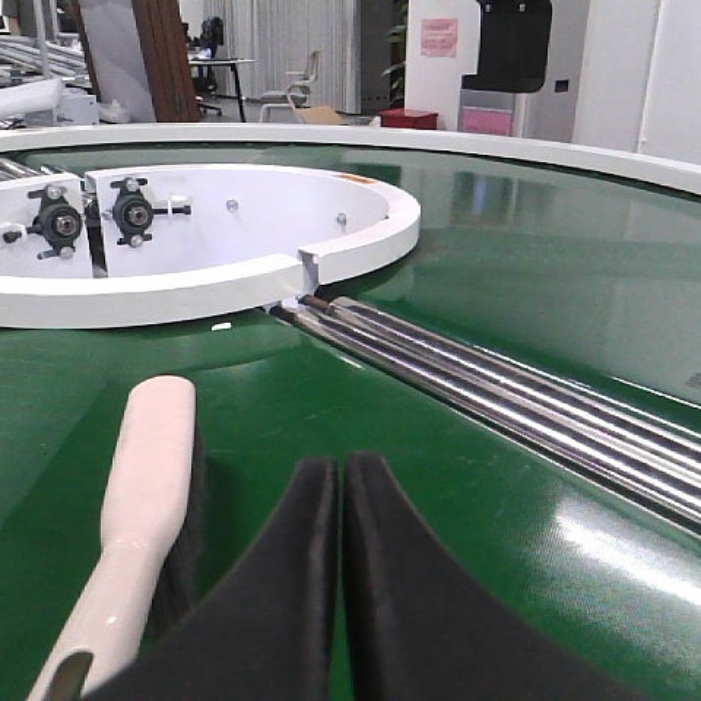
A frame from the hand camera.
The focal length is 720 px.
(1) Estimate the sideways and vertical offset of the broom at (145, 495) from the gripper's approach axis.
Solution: Left by 0.082 metres and down by 0.112 metres.
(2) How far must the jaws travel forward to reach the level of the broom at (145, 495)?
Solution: 0.168 metres.
